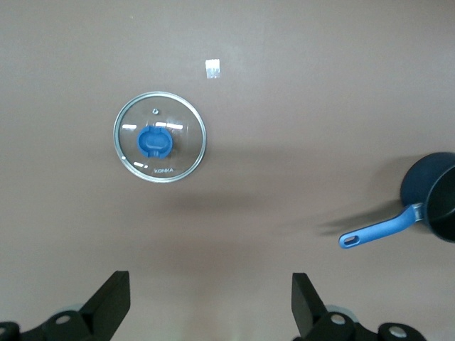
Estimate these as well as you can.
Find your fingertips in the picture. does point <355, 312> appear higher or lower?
In the picture, point <355, 312> appears lower than the fingertips.
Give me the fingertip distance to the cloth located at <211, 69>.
I estimate 41.7 centimetres.
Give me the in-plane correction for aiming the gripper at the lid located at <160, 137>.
That's 10.9 centimetres to the left and 9.7 centimetres up.
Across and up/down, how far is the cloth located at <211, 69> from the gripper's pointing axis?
The alignment correction needed for the cloth located at <211, 69> in the gripper's own frame is 2.3 centimetres to the left and 22.1 centimetres up.
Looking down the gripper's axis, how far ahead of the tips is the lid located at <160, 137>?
Roughly 31.8 centimetres ahead of the tips.
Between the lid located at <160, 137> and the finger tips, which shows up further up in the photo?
In the photo, the lid located at <160, 137> appears further up.
